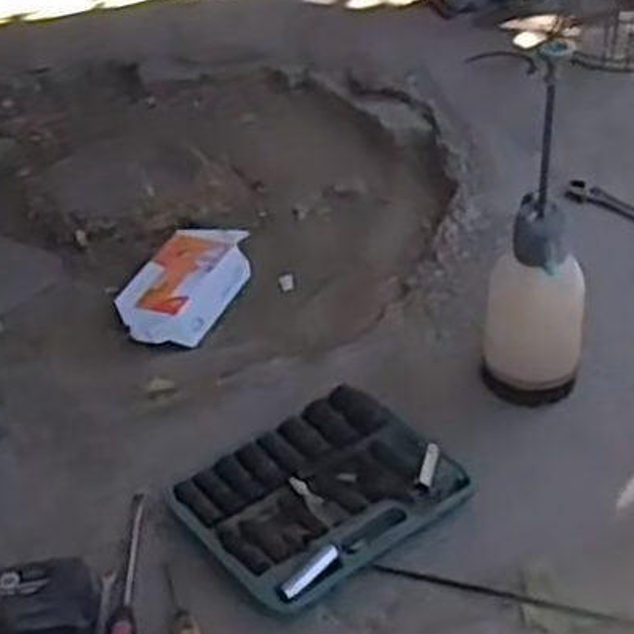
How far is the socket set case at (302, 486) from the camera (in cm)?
128.4
